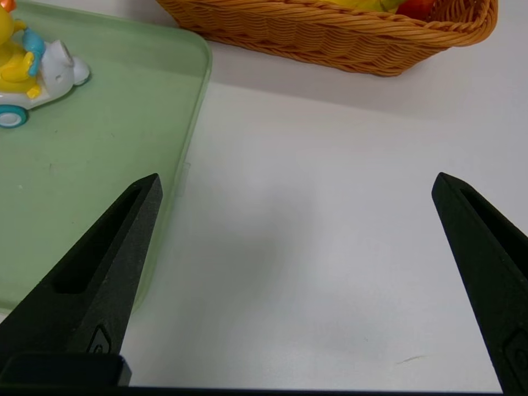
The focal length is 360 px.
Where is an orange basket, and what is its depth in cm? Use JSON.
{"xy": [309, 31], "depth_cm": 28.1}
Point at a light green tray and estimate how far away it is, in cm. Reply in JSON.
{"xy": [14, 187], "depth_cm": 28.2}
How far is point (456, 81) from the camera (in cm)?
34.1
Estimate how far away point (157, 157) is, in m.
0.30
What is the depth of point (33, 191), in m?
0.28
